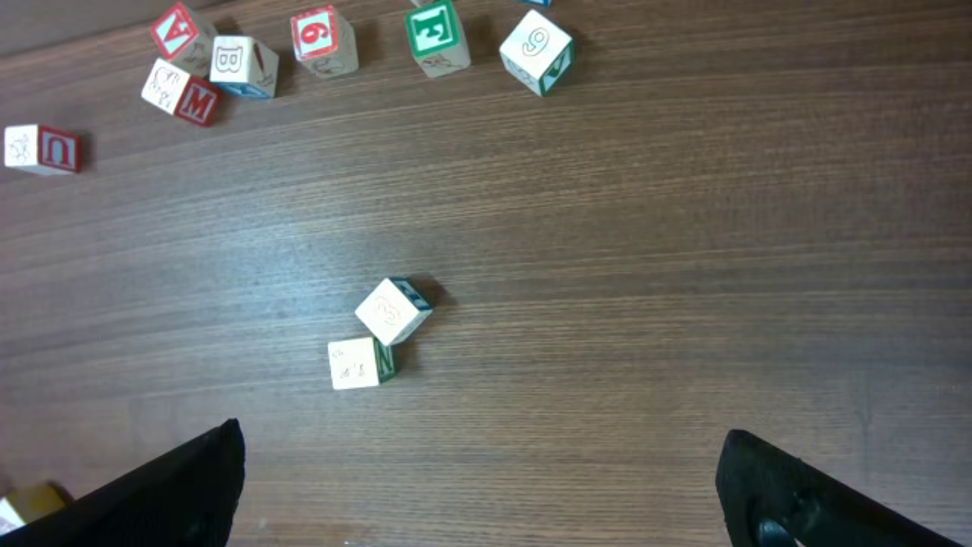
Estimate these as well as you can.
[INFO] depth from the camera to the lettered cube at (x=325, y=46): 30.6cm.
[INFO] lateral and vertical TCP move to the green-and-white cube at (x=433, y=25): Left by 3.0cm; up by 8.4cm.
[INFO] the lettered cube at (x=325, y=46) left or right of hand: Left.
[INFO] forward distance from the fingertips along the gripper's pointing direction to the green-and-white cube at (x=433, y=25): 25.4cm.
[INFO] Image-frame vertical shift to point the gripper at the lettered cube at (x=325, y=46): Up.
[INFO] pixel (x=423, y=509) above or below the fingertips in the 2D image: Below.
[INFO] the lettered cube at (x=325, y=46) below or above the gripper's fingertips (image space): Above.
